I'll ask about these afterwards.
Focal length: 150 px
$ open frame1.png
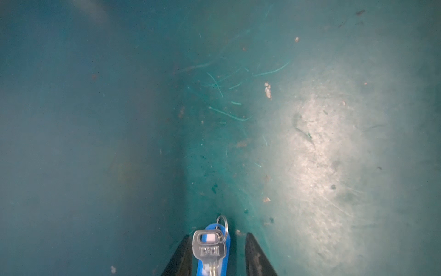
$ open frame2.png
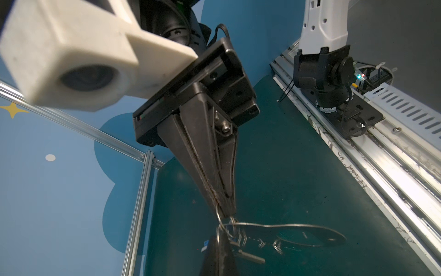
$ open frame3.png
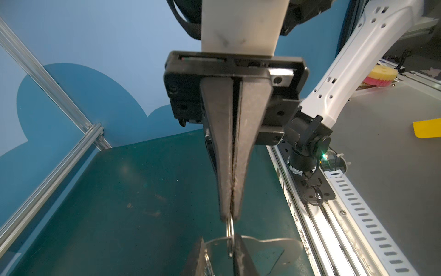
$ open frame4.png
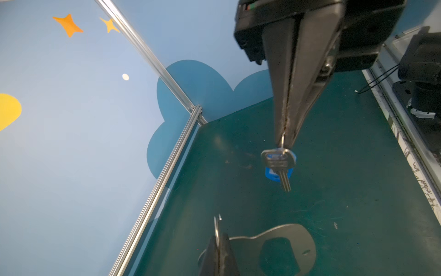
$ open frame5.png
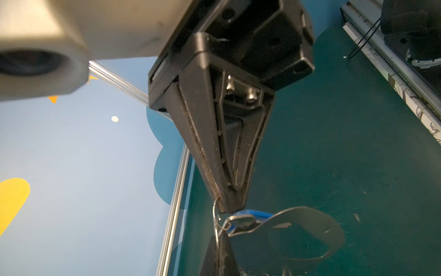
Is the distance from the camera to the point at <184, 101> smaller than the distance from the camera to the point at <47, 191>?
yes
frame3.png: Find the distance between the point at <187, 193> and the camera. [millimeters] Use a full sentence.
From where the picture was taken, the point at <187, 193> is about 432 mm away.
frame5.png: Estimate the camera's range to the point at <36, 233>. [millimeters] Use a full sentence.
The point at <36, 233> appears at a camera distance of 396 mm.
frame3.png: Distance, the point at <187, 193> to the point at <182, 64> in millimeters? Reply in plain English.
Straight-line distance, the point at <187, 193> to the point at <182, 64>: 371 mm.
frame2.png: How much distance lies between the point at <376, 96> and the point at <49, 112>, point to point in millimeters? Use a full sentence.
The distance separating the point at <376, 96> and the point at <49, 112> is roughly 957 mm.
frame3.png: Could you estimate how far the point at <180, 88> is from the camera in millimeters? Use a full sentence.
Measured from the camera, the point at <180, 88> is 108 mm away.
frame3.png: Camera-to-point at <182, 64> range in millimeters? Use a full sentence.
The point at <182, 64> lies at roughly 103 mm from the camera.
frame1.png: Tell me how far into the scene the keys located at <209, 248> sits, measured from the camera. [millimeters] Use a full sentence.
Seen from the camera, the keys located at <209, 248> lie at a depth of 106 mm.
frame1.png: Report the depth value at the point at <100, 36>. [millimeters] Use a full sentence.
The point at <100, 36> is at a depth of 151 mm.
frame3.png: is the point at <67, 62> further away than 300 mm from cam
yes
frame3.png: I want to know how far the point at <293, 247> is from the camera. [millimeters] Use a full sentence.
Measured from the camera, the point at <293, 247> is 298 mm away.
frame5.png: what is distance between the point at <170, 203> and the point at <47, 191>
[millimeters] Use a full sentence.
The point at <170, 203> and the point at <47, 191> sit about 360 mm from each other.
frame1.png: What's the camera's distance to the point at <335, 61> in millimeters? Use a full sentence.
Along the camera's viewing axis, the point at <335, 61> is 113 mm out.
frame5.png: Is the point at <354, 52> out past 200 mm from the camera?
yes
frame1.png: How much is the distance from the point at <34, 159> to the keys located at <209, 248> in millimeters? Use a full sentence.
distance from the point at <34, 159> to the keys located at <209, 248> is roughly 192 mm
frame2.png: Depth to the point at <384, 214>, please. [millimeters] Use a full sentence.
The distance from the camera to the point at <384, 214> is 248 mm.
